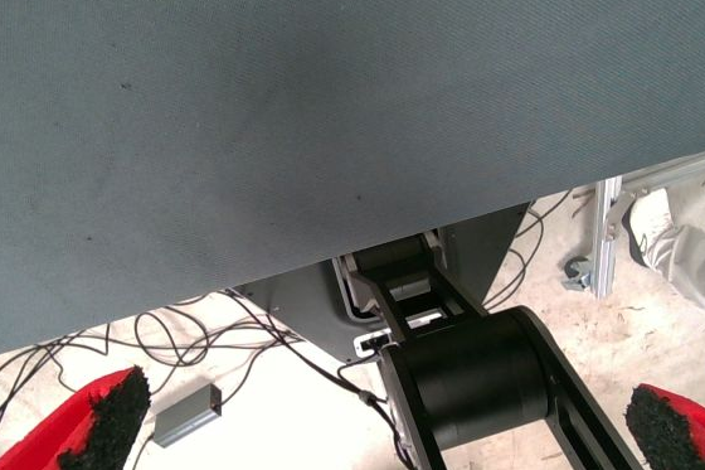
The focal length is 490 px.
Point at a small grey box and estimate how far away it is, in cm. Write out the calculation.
Pixel: (194, 411)
Edges: (153, 434), (221, 395)
Apparent span = sqrt((221 - 153)**2 + (434 - 395)**2) = 78 px
True span ~ 22.9 cm
Distance = focal length * true span / apparent span = 490 * 22.9 / 78 = 143.9 cm
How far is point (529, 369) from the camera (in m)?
0.481
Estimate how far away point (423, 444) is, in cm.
43.6
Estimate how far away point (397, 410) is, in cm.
49.3
